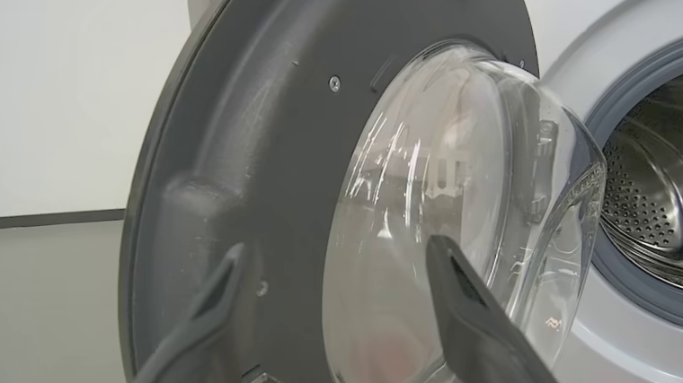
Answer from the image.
How far from the camera would you say pixel (x=316, y=26) is? A rough figure will do. approximately 192 mm
Checking: how far is pixel (x=521, y=371) from my camera right now? A rough figure will do. approximately 65 mm
Tell me the distance between the camera and pixel (x=545, y=152). A rough figure will do. approximately 284 mm
Out of pixel (x=191, y=197) and pixel (x=95, y=92), which one is the farther away? pixel (x=95, y=92)
what depth is pixel (x=1, y=160) at
A rough figure will do. approximately 1340 mm
Distance from pixel (x=1, y=160) to pixel (x=191, y=197)? A rough figure will do. approximately 1531 mm
Estimate the true distance between pixel (x=316, y=26) and pixel (x=545, y=152). A rough figure will do. approximately 181 mm
Estimate how far from the lens pixel (x=22, y=209) is. A rough figure will do. approximately 1423 mm
